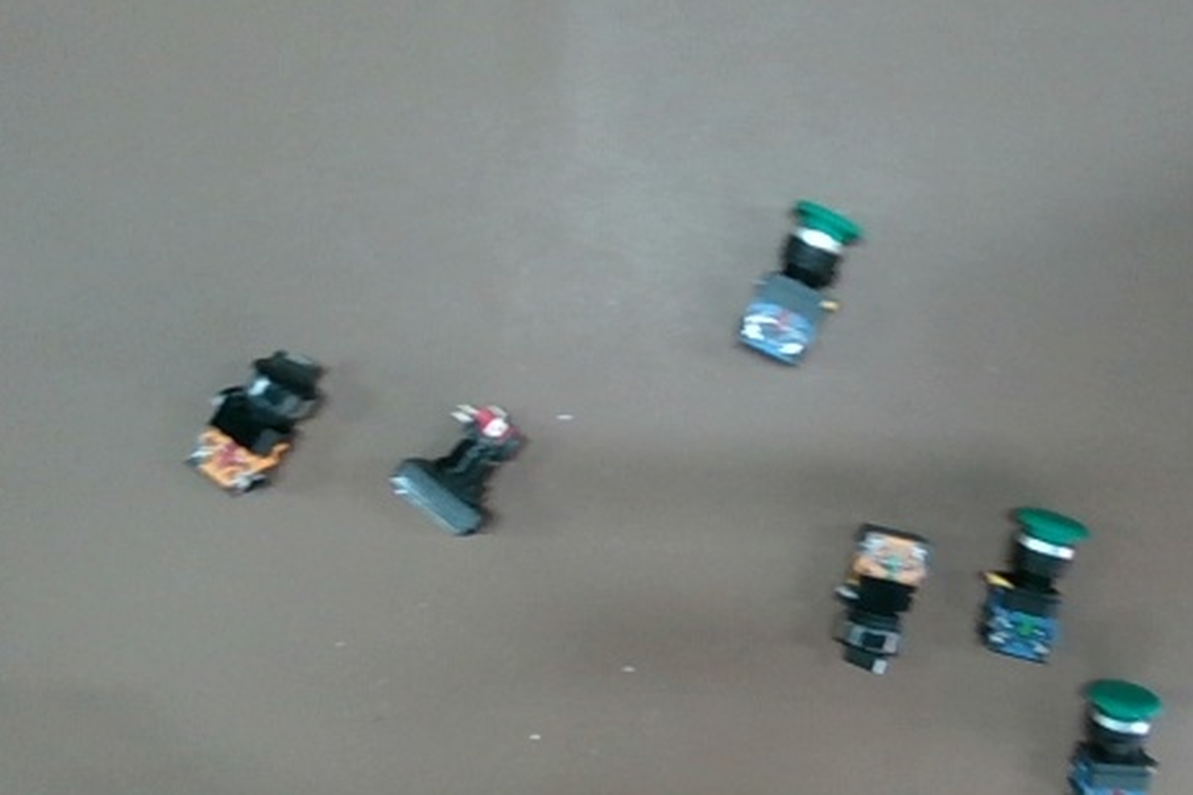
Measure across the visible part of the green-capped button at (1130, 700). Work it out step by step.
Physical size ≈ 3.7 cm
Endpoints: (1091, 700), (1160, 700)
Apparent size = 1160 - 1091 = 69 px
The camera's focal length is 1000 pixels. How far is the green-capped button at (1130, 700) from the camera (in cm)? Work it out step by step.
Distance = focal length * physical size / apparent size = 1000 * 3.7 / 69 = 53.6 cm
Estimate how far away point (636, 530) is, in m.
0.551
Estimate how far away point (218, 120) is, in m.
0.512
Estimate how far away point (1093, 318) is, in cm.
53.1
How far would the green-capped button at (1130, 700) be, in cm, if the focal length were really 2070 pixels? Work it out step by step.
Distance = focal length * physical size / apparent size = 2070 * 3.7 / 69 = 111.0 cm
